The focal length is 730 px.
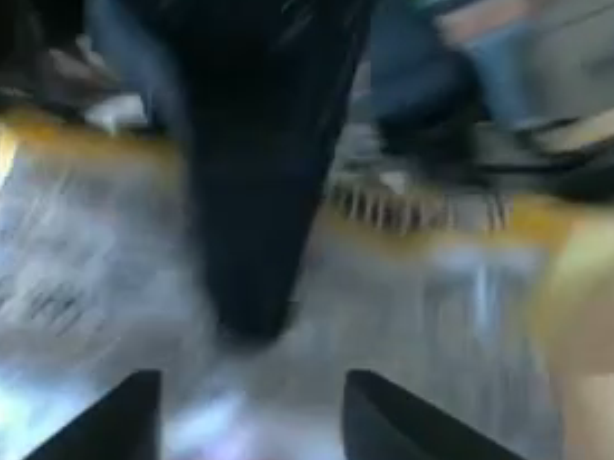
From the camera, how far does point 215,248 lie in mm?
144

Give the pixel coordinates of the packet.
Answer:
(126, 275)

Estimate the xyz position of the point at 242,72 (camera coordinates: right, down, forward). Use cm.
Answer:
(-1.4, -3.2, 15.0)

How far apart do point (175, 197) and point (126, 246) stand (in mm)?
15

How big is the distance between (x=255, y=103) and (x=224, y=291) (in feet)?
0.127

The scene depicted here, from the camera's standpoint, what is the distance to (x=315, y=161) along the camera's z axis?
0.150 meters

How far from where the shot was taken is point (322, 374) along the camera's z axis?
147 millimetres

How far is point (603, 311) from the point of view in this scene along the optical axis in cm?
46.2

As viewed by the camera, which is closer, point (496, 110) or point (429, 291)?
point (429, 291)

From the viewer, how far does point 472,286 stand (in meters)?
0.160

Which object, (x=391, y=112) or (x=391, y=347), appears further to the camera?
(x=391, y=112)

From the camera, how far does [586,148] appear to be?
2.096ft

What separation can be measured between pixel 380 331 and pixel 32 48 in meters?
0.114

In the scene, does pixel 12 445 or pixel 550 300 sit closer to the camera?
pixel 12 445

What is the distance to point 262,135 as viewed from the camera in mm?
148

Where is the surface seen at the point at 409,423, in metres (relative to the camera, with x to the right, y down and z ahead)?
(0.012, 0.023, 0.088)

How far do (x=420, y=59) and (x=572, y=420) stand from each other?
289 millimetres

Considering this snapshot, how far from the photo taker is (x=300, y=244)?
0.485ft
